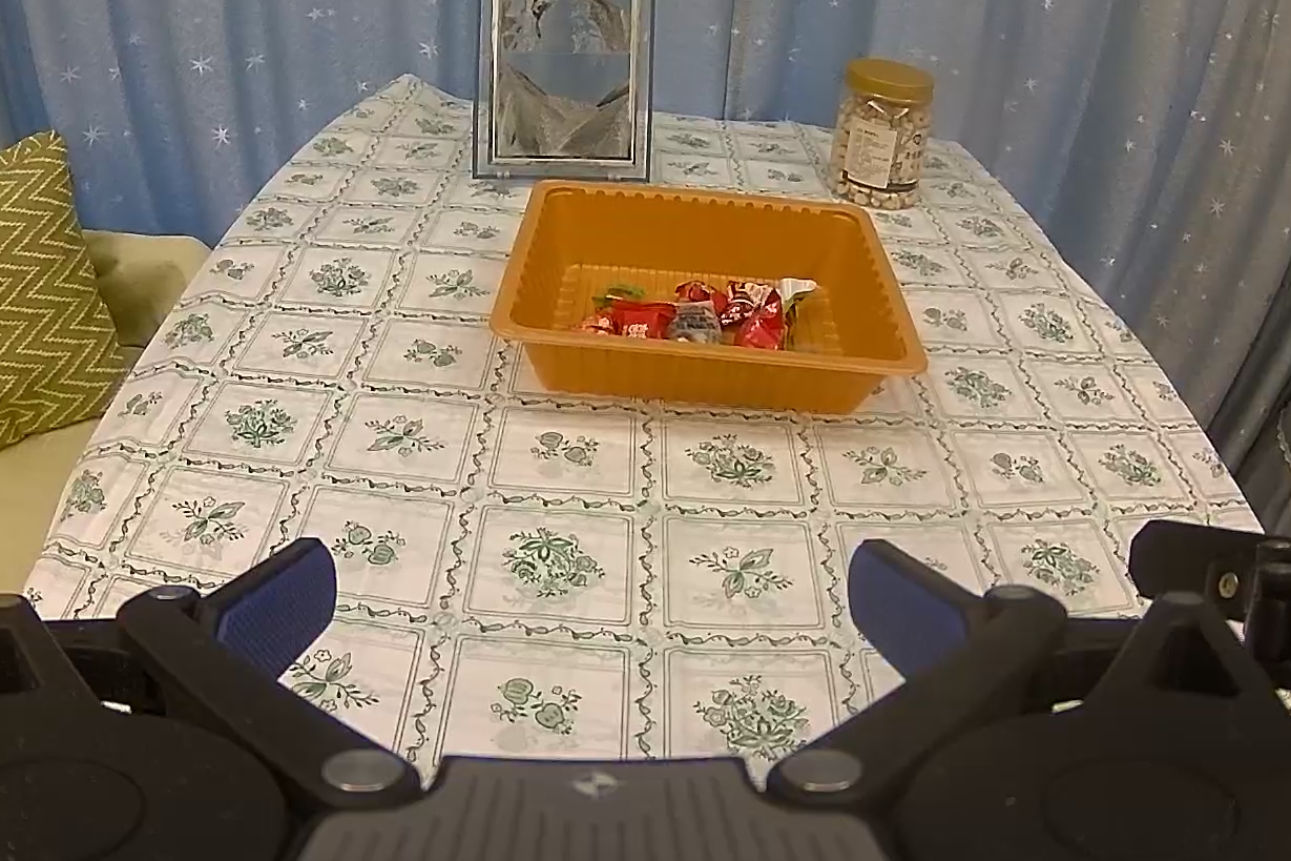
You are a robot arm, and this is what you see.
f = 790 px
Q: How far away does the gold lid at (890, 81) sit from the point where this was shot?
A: 717 millimeters
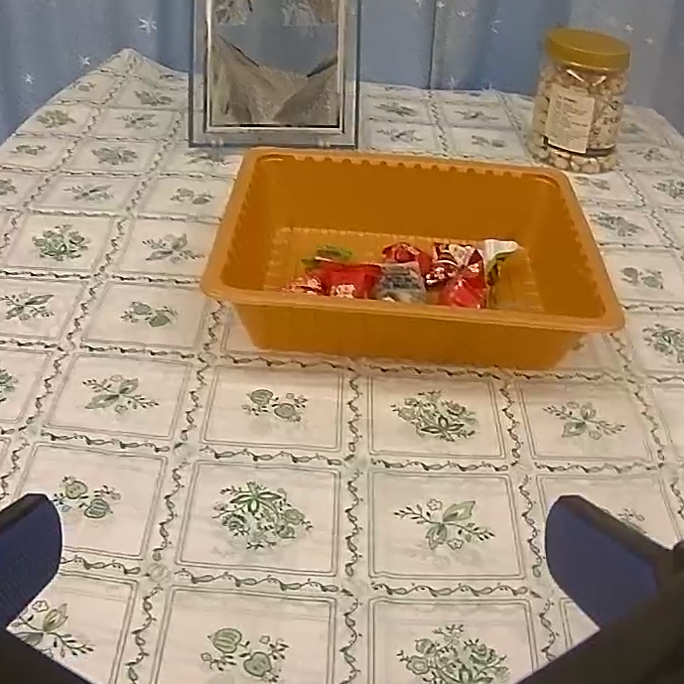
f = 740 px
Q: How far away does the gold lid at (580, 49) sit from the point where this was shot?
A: 701 millimeters
